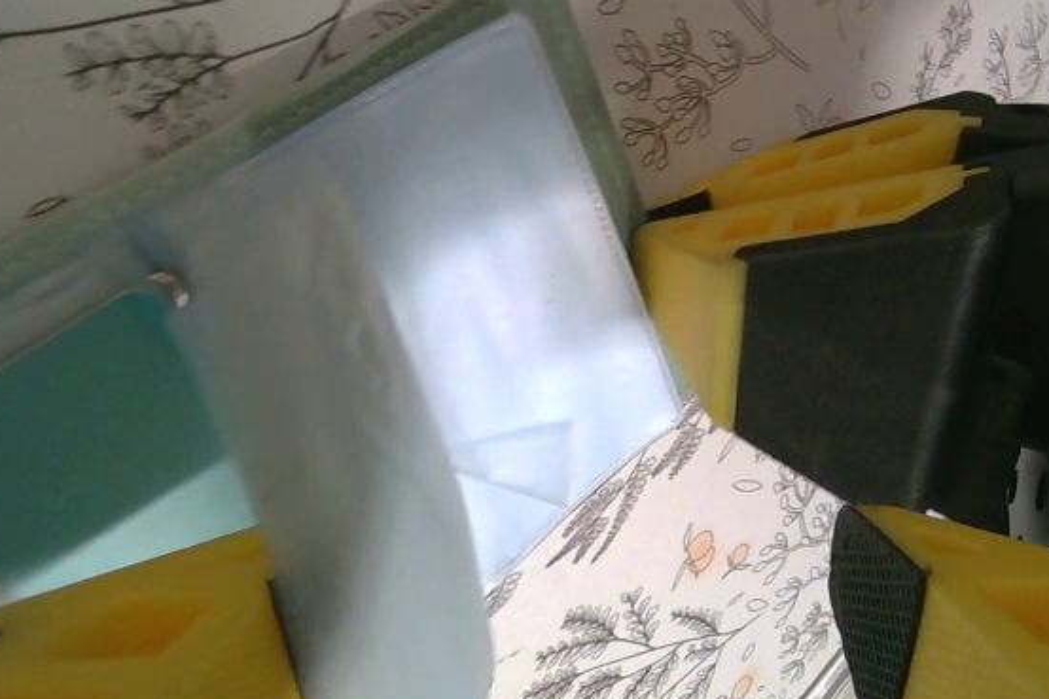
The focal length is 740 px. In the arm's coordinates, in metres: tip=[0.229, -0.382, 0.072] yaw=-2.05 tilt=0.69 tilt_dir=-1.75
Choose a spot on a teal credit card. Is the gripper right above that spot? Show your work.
Teal credit card: at (91, 427)
Where the gripper would land: (435, 418)
Error right in the image: about -0.049 m
Error up in the image: about 0.013 m
Image right, in the arm's axes = (cos(yaw), sin(yaw)) = (cos(-2.05), sin(-2.05)) = (-0.461, -0.887)
Image up, in the arm's axes = (-sin(yaw), cos(yaw)) = (0.887, -0.461)
Move = error right * image right + error up * image up = -0.049 * (-0.461, -0.887) + 0.013 * (0.887, -0.461) = (0.034, 0.037) m
New position = tip + move = (0.229, -0.382) + (0.034, 0.037) = (0.263, -0.345) m
Distance to move = sqrt(0.034^2 + 0.037^2) = 0.050 m
Lined up (within 0.02 m)? 0.050 >= 0.02, so no
